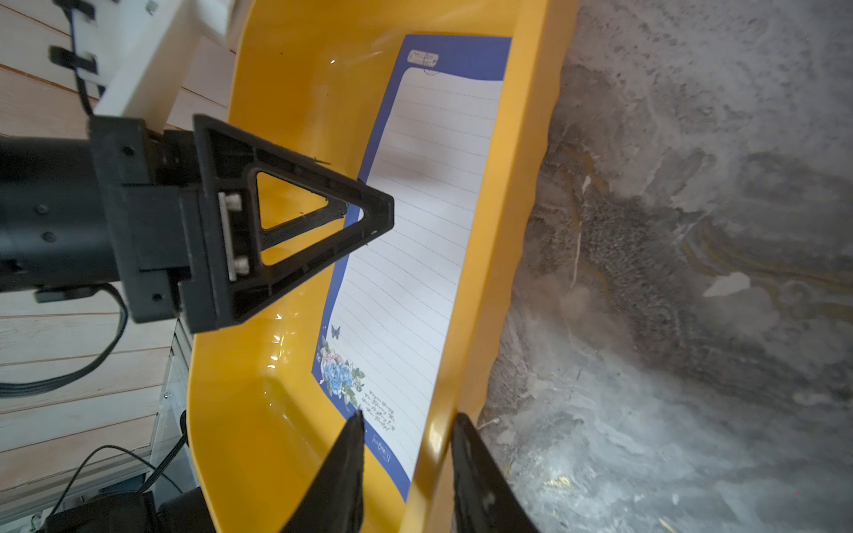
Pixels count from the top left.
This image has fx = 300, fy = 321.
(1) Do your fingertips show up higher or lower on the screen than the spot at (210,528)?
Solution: higher
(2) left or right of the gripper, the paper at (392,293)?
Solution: left
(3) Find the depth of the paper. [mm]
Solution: 198 millimeters
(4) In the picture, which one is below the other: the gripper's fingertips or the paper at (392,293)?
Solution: the gripper's fingertips
